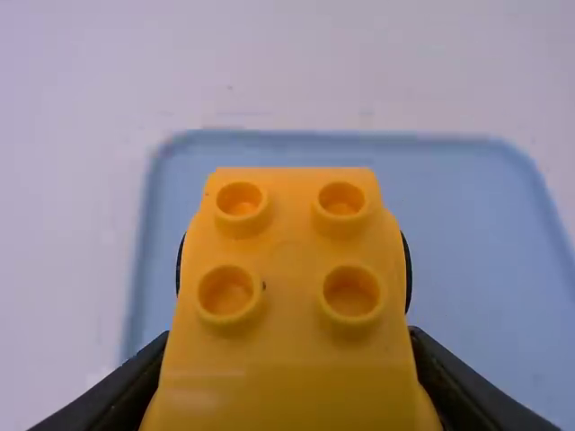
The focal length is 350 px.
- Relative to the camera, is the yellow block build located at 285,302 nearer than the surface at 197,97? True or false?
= True
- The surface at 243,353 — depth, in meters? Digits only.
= 0.065
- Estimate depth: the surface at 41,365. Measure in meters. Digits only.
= 0.189
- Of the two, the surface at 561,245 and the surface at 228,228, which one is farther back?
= surface at 561,245
